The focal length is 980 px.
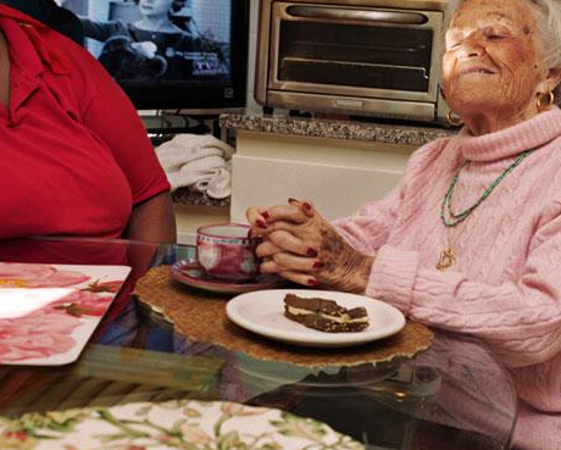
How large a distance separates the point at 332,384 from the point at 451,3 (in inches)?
33.9

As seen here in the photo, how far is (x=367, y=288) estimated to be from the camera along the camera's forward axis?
1.31 meters

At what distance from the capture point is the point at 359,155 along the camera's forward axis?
2.34 meters

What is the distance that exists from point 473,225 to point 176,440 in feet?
2.36

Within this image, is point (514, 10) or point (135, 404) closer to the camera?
point (135, 404)

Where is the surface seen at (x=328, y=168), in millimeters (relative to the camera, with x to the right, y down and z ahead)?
(117, -135, 2350)

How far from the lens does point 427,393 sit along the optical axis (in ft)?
3.35

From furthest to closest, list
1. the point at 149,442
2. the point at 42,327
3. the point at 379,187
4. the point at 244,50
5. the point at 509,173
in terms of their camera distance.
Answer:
the point at 244,50 → the point at 379,187 → the point at 509,173 → the point at 42,327 → the point at 149,442

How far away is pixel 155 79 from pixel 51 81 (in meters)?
0.94

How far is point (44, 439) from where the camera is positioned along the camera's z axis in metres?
0.85

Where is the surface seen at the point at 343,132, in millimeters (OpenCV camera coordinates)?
(150, -221, 2326)

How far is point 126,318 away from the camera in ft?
3.96

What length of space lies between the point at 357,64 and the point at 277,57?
0.21 metres

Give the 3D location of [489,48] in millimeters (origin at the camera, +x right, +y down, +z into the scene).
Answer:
(319, -270, 1474)

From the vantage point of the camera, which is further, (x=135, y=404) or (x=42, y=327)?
(x=42, y=327)

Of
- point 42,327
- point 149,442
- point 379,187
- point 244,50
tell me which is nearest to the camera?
point 149,442

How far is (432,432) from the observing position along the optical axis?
934 mm

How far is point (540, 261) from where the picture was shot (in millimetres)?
1273

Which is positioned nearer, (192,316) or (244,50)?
(192,316)

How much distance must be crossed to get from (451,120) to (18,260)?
1217mm

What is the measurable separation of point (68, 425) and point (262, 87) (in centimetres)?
172

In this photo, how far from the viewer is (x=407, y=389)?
1024 mm

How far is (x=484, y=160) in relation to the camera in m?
1.50
